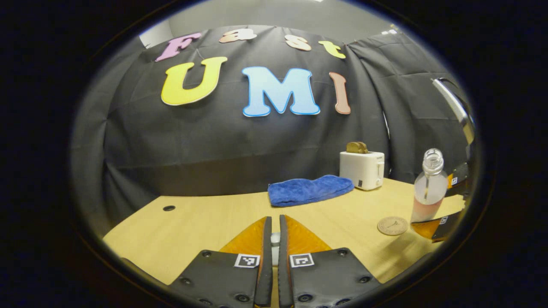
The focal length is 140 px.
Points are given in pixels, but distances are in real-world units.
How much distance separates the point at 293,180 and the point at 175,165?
563 mm

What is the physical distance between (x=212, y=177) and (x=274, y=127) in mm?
379

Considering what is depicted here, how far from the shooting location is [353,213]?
33.7cm

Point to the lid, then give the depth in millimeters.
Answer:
[275, 238], 96 millimeters

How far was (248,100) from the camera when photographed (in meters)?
0.574

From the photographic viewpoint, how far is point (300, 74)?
61.1cm

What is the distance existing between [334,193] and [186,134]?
2.253ft

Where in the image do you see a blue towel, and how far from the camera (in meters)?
(309, 190), 0.522 meters

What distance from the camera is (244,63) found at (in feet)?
1.814

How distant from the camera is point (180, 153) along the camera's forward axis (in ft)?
1.701

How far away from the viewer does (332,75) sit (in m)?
0.657

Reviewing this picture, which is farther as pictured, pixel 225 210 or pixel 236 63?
pixel 236 63

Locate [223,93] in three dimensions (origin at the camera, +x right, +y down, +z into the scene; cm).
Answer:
(-23.5, -35.1, 54.6)

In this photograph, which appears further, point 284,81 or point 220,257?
point 284,81

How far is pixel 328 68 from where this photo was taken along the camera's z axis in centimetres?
64.9

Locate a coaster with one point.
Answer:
(392, 225)

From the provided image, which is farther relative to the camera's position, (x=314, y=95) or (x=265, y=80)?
(x=314, y=95)

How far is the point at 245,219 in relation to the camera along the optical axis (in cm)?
38.3

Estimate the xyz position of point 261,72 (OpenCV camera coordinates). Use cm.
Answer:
(-5.9, -50.9, 57.6)

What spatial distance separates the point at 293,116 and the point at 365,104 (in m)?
0.541
